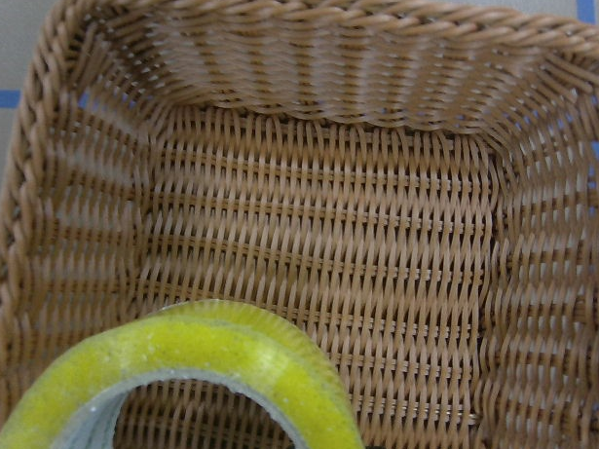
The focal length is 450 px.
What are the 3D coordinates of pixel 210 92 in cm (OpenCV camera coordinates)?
(-4.3, -6.5, 22.3)

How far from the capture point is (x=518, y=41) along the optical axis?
0.578 ft

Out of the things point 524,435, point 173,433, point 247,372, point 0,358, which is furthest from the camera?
point 173,433

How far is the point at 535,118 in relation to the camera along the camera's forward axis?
206 mm

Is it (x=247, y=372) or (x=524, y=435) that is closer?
(x=247, y=372)

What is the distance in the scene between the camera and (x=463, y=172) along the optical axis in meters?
0.228

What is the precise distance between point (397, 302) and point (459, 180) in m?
0.069

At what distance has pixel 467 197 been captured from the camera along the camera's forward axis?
22.6cm

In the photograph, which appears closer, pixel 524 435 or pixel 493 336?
pixel 524 435

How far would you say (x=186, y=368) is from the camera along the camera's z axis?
10.9 cm

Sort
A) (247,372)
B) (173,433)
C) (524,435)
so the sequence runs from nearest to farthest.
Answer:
1. (247,372)
2. (524,435)
3. (173,433)

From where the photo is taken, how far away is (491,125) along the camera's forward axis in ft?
0.721

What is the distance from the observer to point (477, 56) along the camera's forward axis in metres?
0.188

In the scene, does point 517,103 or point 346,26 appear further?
point 517,103

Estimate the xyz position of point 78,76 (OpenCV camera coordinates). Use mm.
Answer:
(-91, -61, 188)

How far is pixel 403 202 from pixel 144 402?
0.159 meters

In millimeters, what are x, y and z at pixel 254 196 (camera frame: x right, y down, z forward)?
(-22, -14, 226)

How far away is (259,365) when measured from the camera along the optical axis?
0.356 feet

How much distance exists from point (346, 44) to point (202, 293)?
0.132 m

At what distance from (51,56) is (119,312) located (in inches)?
4.54

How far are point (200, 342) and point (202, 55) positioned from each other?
0.141 metres

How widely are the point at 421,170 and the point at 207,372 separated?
158 millimetres

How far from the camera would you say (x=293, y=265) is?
8.77 inches
